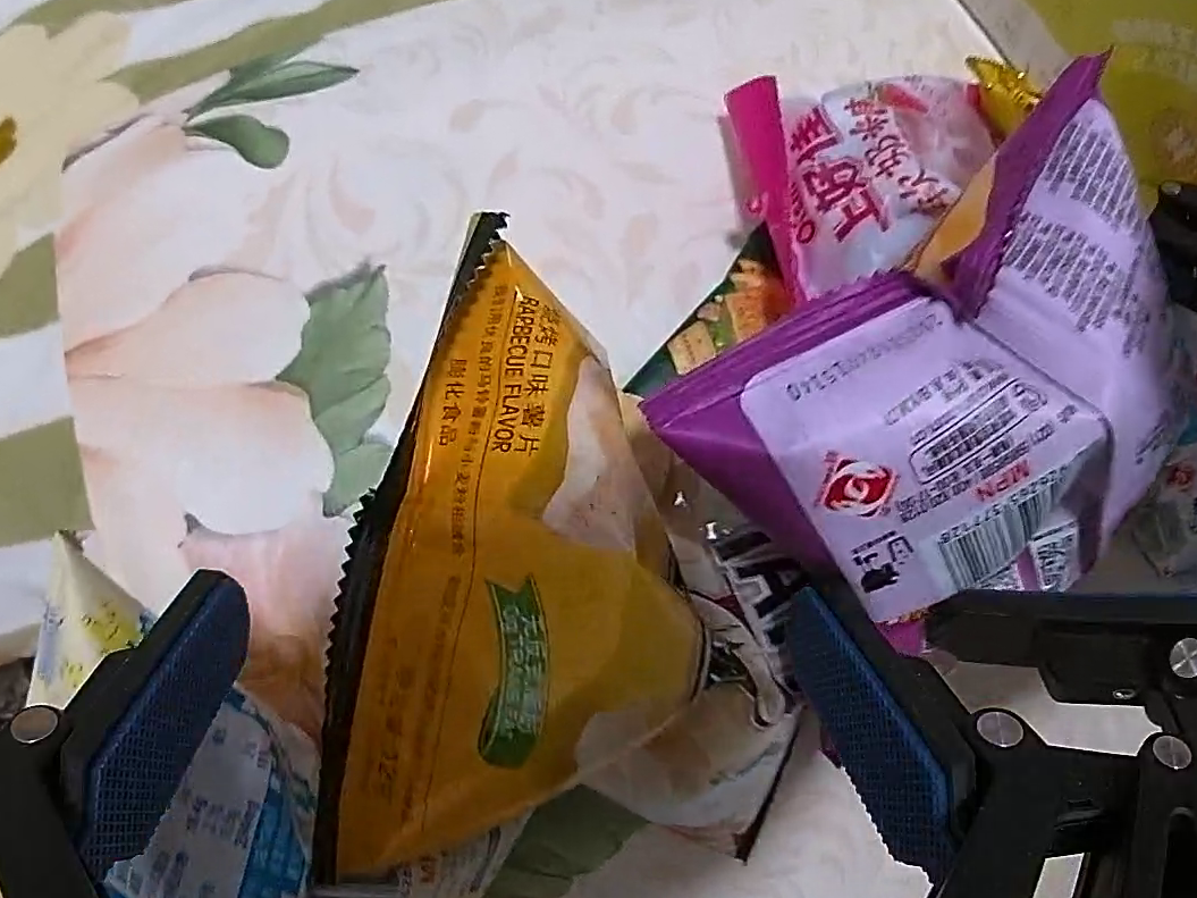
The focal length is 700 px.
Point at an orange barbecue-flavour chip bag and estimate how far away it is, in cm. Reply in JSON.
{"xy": [517, 635], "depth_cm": 10.5}
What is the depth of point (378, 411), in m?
0.19
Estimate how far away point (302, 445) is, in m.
0.19
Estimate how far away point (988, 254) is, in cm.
10.1
